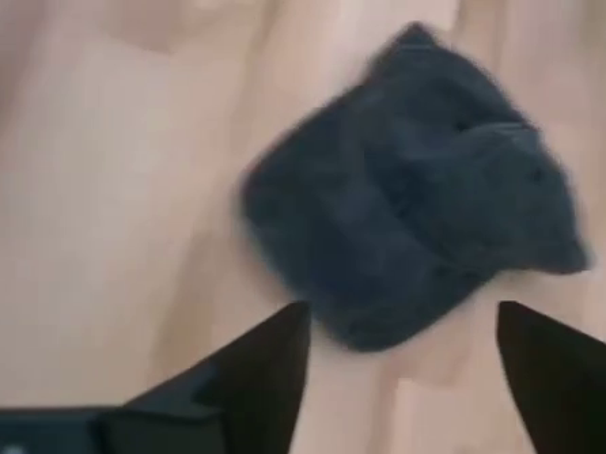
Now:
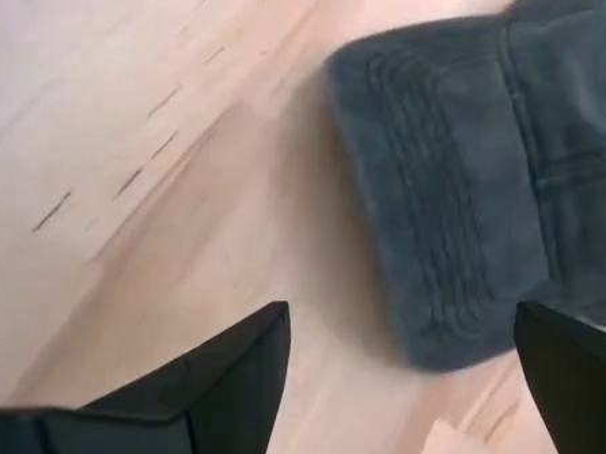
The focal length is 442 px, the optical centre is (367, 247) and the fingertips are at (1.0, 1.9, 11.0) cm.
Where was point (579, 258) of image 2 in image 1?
[448, 244]
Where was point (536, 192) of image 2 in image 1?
[397, 215]
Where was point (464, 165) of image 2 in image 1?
[338, 220]
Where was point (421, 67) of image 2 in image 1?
[294, 166]
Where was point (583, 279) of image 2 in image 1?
[459, 256]
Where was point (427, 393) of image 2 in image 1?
[387, 363]
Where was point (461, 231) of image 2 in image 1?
[351, 262]
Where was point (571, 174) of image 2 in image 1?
[413, 196]
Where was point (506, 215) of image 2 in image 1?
[381, 238]
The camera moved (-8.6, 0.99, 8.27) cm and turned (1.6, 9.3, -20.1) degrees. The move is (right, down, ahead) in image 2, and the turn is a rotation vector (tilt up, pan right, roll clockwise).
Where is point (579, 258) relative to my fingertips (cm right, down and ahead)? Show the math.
In image 1: (448, 244)
Lens distortion: small
Corrected for the turn = (448, 244) rotated by (-1.6, -9.3, 20.1) degrees = (371, 271)
Parallax in x = 371 - 579 = -208 px
Pixels from centre = 371 - 367 = 4 px
Depth = (focal length * move right - pixels from centre * move ahead) / parallax = (442 * (-8.6) - 4 * 8.27) / (-208) = (-3801.2 - 33.08) / (-208) = -3834.28 / (-208) = 18.4 cm
Right of the camera = (x - centre x) * depth / focal length = (579 - 367) * 18.4 / 442 = 8.8 cm
Down from the camera = (y - centre y) * depth / focal length = (258 - 247) * 18.4 / 442 = 0.5 cm
Offset = (right, down, depth) - fingertips = (8.8, 0.5, 18.4) - (1.0, 1.9, 11.0) = (7.8, -1.4, 7.4) cm
If I closed now, would that point be between the fingertips? no
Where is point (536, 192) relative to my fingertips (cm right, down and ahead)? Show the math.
In image 1: (397, 215)
Lens distortion: small
Corrected for the turn = (397, 215) rotated by (-1.6, -9.3, 20.1) degrees = (334, 227)
Parallax in x = 334 - 536 = -202 px
Pixels from centre = 334 - 367 = -33 px
Depth = (focal length * move right - pixels from centre * move ahead) / parallax = (442 * (-8.6) - (-33) * 8.27) / (-202) = (-3801.2 - (-272.91)) / (-202) = -3528.29 / (-202) = 17.5 cm
Right of the camera = (x - centre x) * depth / focal length = (536 - 367) * 17.5 / 442 = 6.7 cm
Down from the camera = (y - centre y) * depth / focal length = (192 - 247) * 17.5 / 442 = -2.2 cm
Offset = (right, down, depth) - fingertips = (6.7, -2.2, 17.5) - (1.0, 1.9, 11.0) = (5.7, -4.1, 6.5) cm
If I closed now, would that point be between the fingertips? no
